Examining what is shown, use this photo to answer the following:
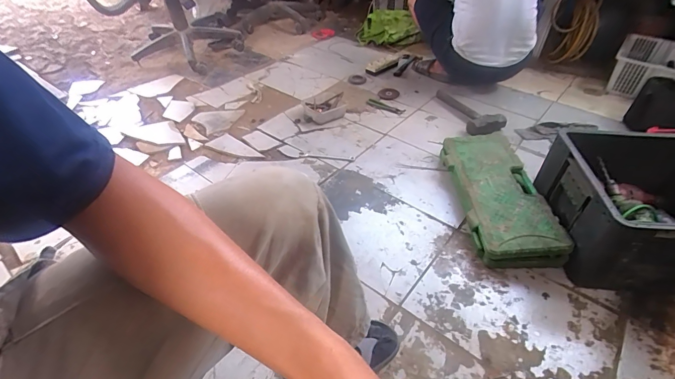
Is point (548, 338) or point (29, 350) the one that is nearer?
point (29, 350)

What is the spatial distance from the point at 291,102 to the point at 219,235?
1.295 m

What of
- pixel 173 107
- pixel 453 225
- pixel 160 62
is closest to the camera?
pixel 453 225

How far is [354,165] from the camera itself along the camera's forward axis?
1184 mm

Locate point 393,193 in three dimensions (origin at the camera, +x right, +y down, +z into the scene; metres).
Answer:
(0.167, 0.013, 1.090)

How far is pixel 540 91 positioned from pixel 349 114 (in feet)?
2.765

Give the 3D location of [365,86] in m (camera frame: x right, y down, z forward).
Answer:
(0.125, -0.461, 1.616)

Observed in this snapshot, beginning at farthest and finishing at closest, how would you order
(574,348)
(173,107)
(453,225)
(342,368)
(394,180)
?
1. (173,107)
2. (394,180)
3. (453,225)
4. (574,348)
5. (342,368)

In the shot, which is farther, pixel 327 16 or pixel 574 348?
pixel 327 16

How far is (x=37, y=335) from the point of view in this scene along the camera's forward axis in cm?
27.1

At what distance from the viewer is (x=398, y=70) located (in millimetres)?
1730

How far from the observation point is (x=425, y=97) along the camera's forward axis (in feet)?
4.960

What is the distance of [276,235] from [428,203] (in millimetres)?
800

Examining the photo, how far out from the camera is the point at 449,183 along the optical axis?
1.100 m

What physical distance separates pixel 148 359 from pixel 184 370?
0.034 meters

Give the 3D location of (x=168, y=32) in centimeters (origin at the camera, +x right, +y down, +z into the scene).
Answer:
(-84.2, -78.2, 180.1)

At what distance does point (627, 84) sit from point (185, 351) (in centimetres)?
183.5

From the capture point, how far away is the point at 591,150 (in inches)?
37.72

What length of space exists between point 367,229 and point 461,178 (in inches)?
12.92

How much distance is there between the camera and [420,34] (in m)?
1.776

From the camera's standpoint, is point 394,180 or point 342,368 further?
point 394,180

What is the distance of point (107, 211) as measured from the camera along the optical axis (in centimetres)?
25.5

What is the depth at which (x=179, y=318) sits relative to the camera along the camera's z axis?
0.982 feet
